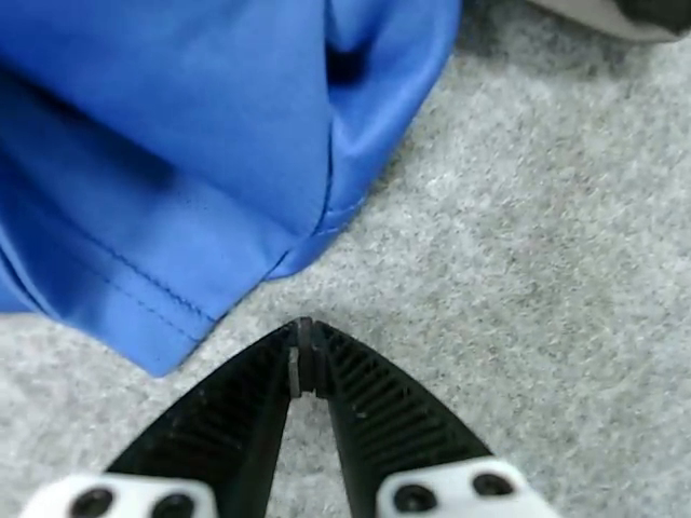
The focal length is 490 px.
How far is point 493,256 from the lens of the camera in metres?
0.128

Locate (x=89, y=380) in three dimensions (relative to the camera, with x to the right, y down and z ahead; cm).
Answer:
(-6.0, 3.1, 12.2)

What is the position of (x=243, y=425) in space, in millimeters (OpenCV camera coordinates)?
(-16, 31, 90)

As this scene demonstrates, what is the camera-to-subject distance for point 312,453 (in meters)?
0.133

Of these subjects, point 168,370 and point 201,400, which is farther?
point 168,370

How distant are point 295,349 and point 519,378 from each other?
0.215 feet

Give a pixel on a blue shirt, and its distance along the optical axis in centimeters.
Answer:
(163, 141), 8.0 centimeters

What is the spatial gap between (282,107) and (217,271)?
4.9 cm

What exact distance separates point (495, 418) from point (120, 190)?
0.374 feet

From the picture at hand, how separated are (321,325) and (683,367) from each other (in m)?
0.108

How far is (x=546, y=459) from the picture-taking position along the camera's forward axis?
0.144 metres

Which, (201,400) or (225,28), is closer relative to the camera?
(225,28)

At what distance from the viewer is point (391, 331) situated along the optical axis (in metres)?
0.129

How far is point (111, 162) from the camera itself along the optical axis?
4.09 inches

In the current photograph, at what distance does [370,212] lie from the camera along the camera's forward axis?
0.121 metres

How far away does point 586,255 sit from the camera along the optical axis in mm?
131

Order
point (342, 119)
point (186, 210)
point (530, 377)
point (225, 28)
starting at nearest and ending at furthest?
1. point (225, 28)
2. point (342, 119)
3. point (186, 210)
4. point (530, 377)

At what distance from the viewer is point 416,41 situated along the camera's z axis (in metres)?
0.081
